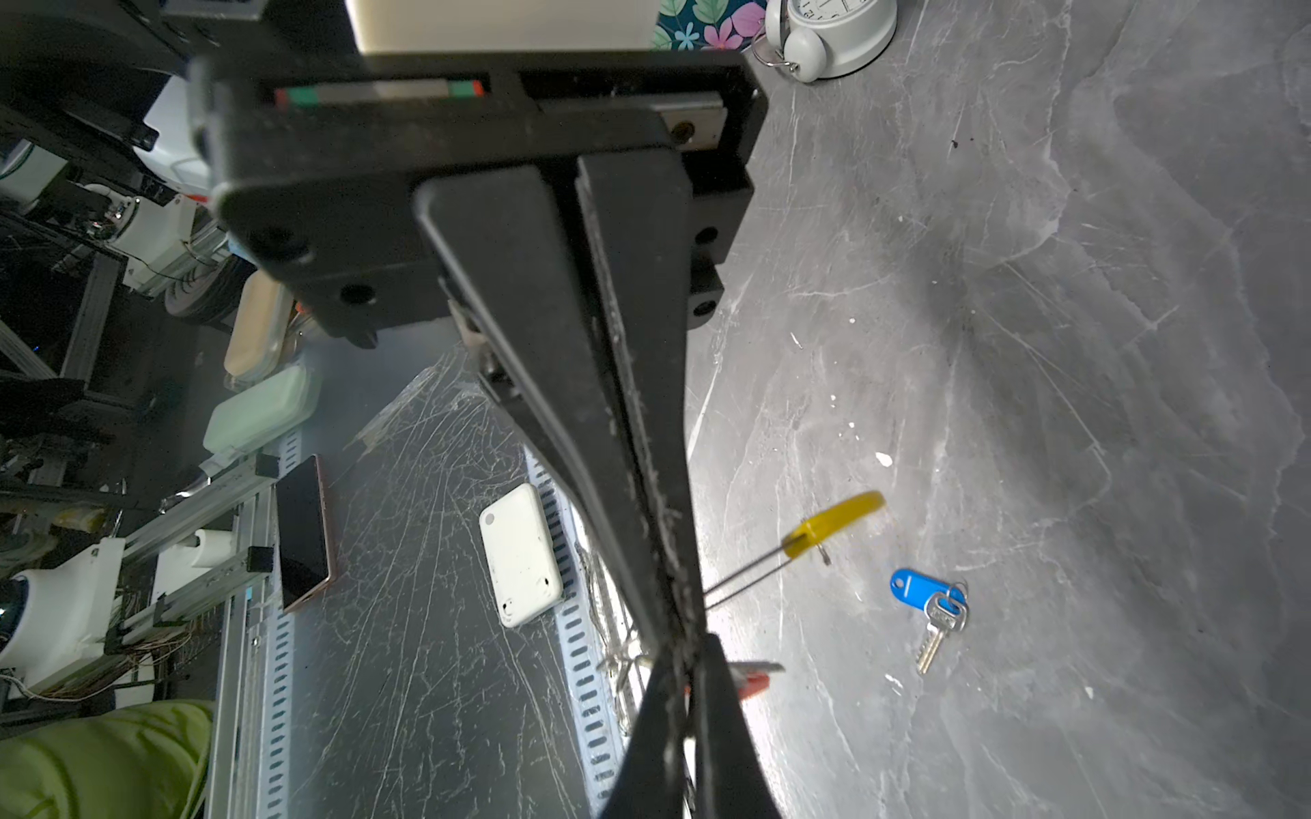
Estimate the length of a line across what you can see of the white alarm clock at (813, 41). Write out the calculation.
True size: about 12.7 cm
Edges: (768, 41), (889, 41)
Apparent size = 889 - 768 = 121 px
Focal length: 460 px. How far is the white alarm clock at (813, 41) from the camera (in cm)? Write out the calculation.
Depth = focal length * true size / apparent size = 460 * 12.7 / 121 = 48.3 cm
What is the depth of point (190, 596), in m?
0.58
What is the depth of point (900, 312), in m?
0.40
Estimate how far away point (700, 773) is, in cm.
6.0
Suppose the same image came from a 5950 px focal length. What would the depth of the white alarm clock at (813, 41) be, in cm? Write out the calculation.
Depth = focal length * true size / apparent size = 5950 * 12.7 / 121 = 624.5 cm
